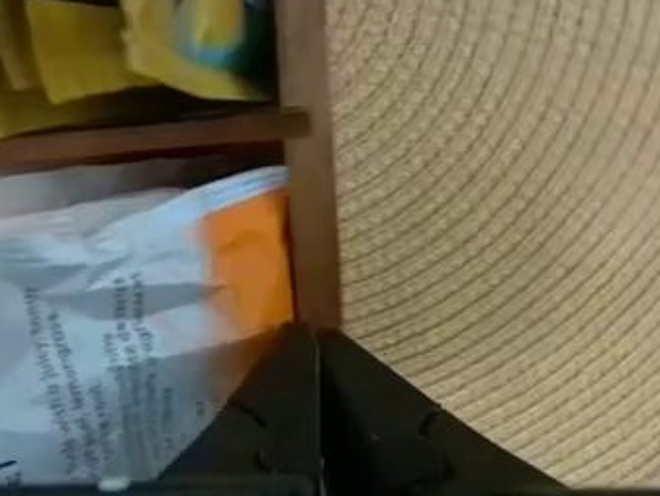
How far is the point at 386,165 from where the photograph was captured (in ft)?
0.518

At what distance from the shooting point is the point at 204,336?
0.097m

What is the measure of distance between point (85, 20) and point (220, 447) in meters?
0.050

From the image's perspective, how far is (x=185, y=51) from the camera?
84mm

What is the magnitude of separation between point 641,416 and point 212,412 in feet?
0.459

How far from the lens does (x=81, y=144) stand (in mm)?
96

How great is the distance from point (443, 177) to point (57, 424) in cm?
10.8

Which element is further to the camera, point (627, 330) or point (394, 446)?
point (627, 330)

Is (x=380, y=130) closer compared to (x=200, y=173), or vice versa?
(x=200, y=173)

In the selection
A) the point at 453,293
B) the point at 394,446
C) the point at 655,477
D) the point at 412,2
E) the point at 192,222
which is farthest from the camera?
the point at 655,477

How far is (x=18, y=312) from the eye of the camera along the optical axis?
0.085m

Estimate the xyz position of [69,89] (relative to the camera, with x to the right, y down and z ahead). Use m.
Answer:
(-0.030, -0.019, 0.071)

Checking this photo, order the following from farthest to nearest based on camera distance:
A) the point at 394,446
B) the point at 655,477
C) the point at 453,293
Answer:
the point at 655,477 > the point at 453,293 > the point at 394,446

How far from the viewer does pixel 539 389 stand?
18.1 centimetres

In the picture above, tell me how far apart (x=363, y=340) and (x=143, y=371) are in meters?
0.086

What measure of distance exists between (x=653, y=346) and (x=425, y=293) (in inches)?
2.59

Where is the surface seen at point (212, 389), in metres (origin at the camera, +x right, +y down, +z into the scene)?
(-0.019, 0.022, 0.098)

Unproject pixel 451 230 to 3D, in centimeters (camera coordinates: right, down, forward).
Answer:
(3.0, -0.5, 16.5)

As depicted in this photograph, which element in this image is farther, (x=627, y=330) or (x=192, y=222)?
(x=627, y=330)

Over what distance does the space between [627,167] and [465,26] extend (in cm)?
5.5

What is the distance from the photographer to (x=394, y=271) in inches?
6.53

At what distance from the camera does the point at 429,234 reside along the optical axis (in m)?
0.164

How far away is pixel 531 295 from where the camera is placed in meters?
0.173
